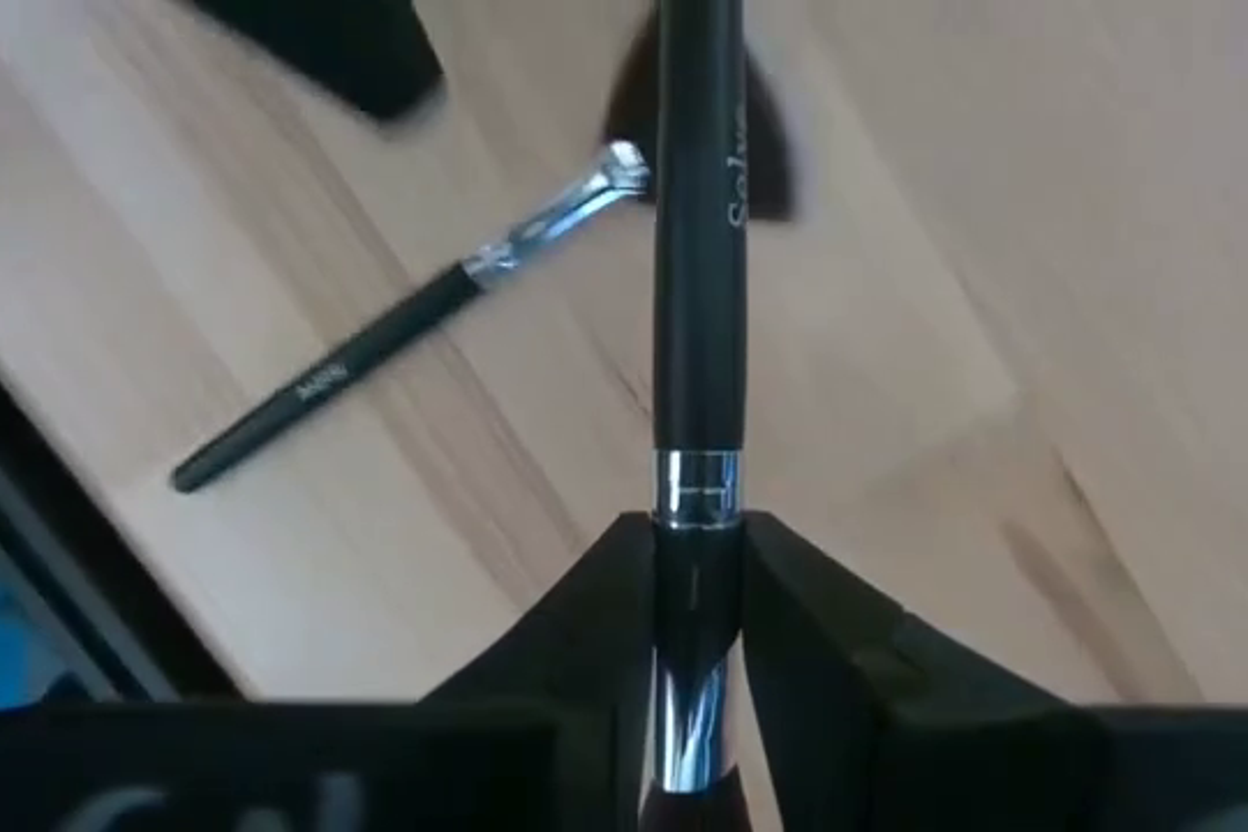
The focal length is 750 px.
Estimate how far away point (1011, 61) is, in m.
0.143
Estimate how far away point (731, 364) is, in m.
0.089
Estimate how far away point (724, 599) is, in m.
0.088
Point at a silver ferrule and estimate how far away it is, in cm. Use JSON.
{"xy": [615, 181], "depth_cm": 14.7}
